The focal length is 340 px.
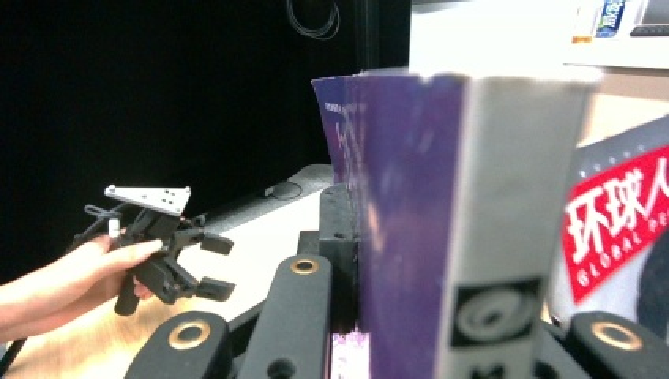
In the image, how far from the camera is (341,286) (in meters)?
0.092

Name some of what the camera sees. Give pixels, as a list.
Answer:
- book (442, 237)

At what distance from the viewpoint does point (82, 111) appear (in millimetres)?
1099

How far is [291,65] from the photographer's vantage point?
1571mm

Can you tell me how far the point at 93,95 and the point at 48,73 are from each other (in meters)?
0.124

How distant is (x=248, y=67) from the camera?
4.730ft

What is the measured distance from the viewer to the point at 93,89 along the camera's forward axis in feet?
3.599

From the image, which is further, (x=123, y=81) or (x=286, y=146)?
(x=286, y=146)

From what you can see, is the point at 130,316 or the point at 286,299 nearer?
the point at 286,299

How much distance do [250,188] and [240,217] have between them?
16.5 centimetres

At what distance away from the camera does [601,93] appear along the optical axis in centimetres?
119.8

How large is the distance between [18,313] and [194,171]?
118.7 cm

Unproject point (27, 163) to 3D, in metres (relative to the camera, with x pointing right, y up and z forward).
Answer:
(-0.946, 0.081, 1.053)

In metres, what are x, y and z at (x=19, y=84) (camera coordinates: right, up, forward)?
(-0.899, 0.301, 0.977)

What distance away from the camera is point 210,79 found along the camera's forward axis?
1352mm

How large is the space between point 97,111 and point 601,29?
5.849 feet

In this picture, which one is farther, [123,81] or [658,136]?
[123,81]

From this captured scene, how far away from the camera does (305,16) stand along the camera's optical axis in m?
1.507
